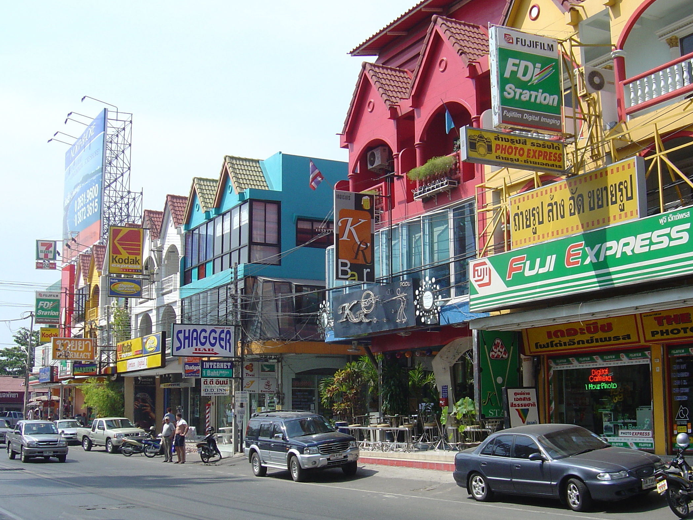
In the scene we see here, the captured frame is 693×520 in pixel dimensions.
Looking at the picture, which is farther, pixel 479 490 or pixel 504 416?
pixel 504 416

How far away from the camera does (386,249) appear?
83.8ft

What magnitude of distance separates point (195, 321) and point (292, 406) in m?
7.47

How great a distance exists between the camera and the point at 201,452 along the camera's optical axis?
27564mm

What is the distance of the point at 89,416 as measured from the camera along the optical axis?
186 ft

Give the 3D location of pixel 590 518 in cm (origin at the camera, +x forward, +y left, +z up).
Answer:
(1237, -410, -433)

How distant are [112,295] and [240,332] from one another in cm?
1379

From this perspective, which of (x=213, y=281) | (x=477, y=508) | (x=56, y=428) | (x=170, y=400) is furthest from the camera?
(x=170, y=400)

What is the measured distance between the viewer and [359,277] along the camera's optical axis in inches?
985

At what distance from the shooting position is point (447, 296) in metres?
22.7

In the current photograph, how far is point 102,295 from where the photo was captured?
2113 inches

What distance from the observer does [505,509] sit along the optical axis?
45.4ft

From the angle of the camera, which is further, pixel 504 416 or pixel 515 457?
pixel 504 416

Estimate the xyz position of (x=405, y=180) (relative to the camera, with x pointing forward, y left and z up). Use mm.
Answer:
(25679, -2038, 2720)

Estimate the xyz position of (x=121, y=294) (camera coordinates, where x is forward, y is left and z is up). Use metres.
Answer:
(41.32, 12.43, -1.90)

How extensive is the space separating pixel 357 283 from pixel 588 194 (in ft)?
32.9

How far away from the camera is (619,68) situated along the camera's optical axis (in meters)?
18.4

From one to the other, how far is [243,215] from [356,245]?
1167cm

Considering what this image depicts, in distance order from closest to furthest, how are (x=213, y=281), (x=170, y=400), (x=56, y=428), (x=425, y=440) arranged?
(x=425, y=440), (x=56, y=428), (x=213, y=281), (x=170, y=400)

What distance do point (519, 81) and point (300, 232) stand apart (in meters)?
19.9

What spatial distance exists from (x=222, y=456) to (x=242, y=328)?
5.09 meters

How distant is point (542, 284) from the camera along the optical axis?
17.9 metres

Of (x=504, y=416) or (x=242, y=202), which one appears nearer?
(x=504, y=416)
